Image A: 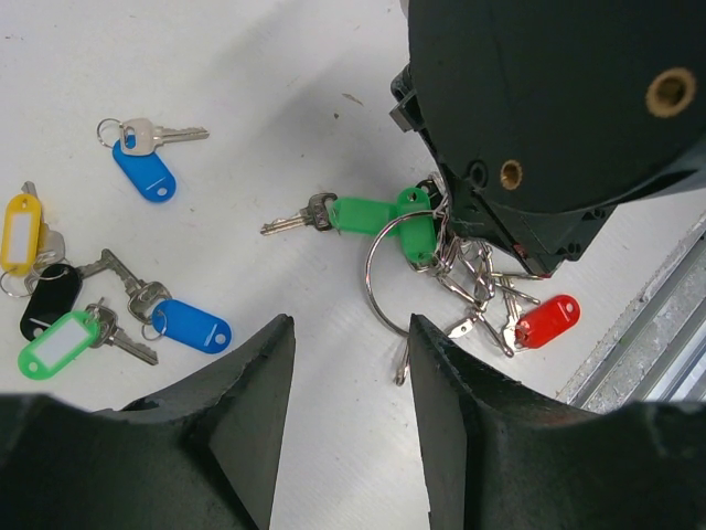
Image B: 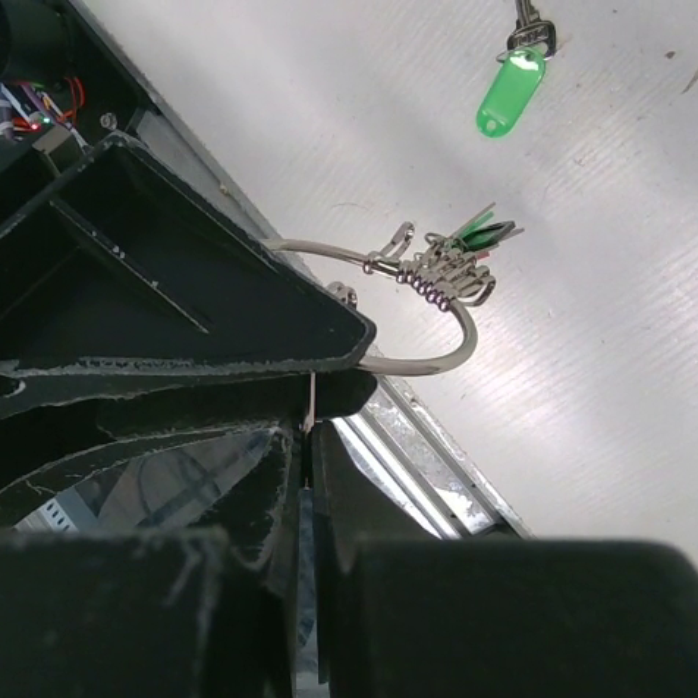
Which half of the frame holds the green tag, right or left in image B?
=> Right.
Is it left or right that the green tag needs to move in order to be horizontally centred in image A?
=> Right.
